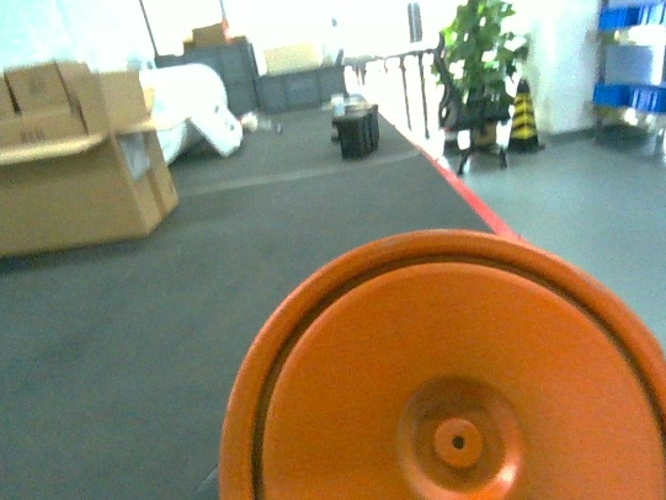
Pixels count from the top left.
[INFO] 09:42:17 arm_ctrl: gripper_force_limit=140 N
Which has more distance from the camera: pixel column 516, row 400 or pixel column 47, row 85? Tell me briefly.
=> Pixel column 47, row 85, I'd say.
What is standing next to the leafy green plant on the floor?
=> A black and yellow striped cone
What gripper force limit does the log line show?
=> 140 N
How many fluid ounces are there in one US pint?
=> There are 16 US fluid ounces in one US pint.
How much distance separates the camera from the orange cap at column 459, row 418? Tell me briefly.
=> Somewhere near 0.075 meters.
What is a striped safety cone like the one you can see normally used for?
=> It is used to warn people of a hazard or to mark off an area.
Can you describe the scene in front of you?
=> I'm looking along a long dark work surface with a large round orange object with a small central hole close to my camera. Cardboard boxes and a white bundle sit on the left, with grey bins further back. To the right of the surface there is a grey floor with a leafy plant, a striped cone and shelves of blue bins.
